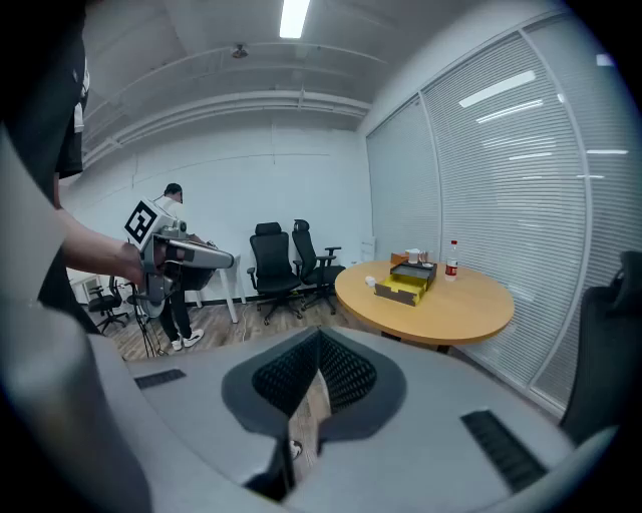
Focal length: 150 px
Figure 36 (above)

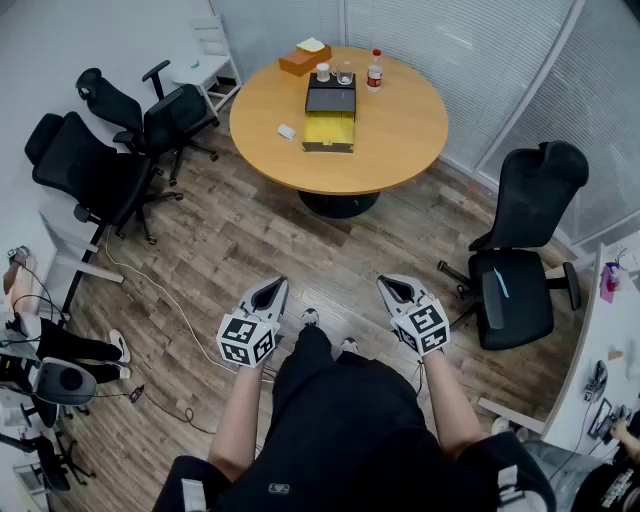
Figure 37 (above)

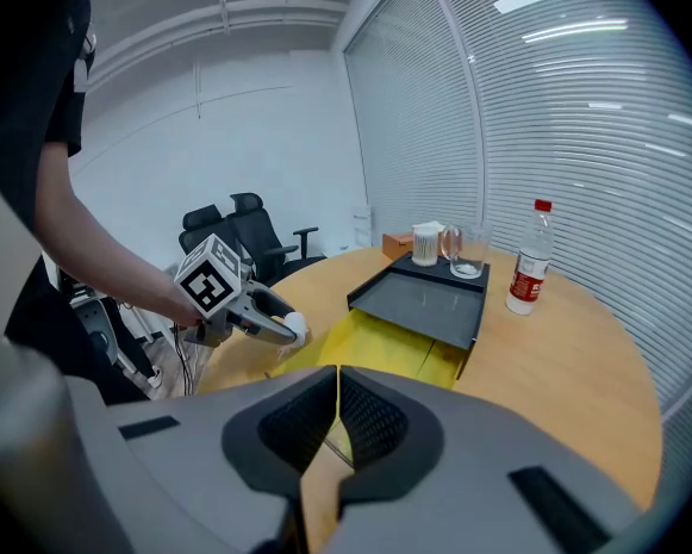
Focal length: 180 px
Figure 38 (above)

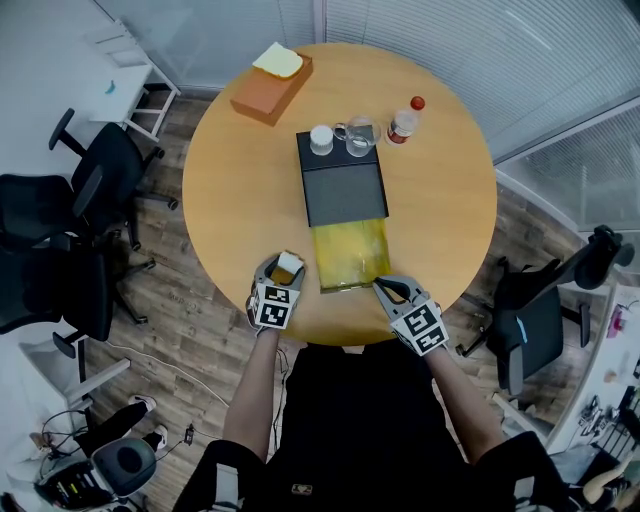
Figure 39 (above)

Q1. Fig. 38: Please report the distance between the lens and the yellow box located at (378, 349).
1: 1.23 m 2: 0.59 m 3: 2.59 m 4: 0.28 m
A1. 4

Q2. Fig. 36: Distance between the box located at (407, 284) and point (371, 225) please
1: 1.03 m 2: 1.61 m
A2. 2

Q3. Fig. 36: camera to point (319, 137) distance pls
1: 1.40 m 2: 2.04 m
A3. 2

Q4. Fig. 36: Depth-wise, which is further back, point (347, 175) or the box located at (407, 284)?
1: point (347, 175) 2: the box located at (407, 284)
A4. 1

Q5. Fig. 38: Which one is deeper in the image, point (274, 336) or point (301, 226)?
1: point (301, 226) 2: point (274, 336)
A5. 1

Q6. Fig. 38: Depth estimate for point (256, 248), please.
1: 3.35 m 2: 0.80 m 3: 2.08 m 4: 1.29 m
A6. 4

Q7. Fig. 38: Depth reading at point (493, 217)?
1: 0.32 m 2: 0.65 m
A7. 2

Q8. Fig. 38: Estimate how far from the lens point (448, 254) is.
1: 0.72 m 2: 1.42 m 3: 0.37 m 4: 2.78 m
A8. 3

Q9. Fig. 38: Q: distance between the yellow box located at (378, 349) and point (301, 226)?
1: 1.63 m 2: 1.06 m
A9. 1

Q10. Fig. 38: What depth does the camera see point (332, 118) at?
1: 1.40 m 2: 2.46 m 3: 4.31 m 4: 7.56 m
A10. 1

